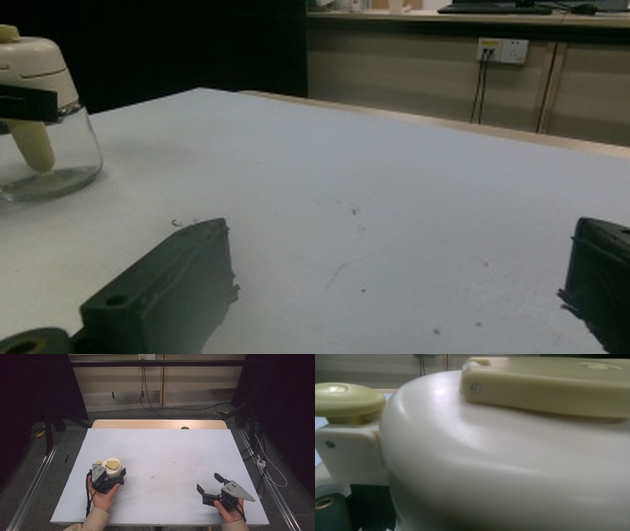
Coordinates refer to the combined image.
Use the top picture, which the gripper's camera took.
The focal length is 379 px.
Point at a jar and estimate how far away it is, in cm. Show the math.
Pixel: (33, 66)
Edges: (50, 40), (50, 196)
Size in pixels = 196 − 40 = 156 px
True size ≈ 11.9 cm
Distance = focal length × true size ÷ size in pixels = 379 × 11.9 ÷ 156 = 28.9 cm
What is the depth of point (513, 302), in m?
0.20
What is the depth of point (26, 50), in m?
0.27
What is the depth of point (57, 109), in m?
0.28
